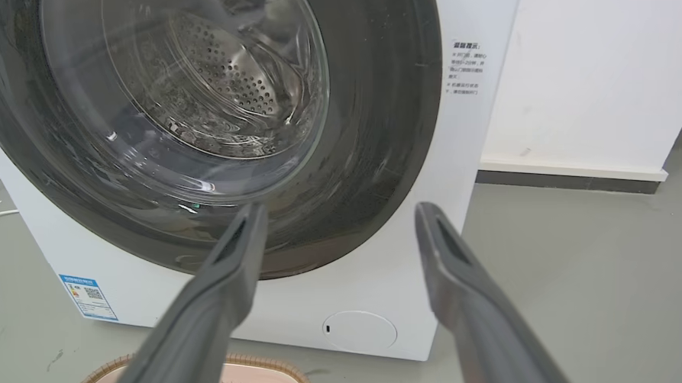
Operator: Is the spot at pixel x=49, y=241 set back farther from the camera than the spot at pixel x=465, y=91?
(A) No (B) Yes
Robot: B
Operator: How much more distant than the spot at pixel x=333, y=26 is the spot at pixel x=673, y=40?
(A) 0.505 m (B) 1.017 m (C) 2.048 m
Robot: A
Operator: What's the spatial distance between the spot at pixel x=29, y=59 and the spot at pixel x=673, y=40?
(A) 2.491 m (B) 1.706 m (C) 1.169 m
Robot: C
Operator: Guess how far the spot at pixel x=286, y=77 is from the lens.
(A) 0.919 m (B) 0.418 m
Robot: B
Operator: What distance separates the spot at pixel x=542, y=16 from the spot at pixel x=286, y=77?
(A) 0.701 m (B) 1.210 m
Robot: A
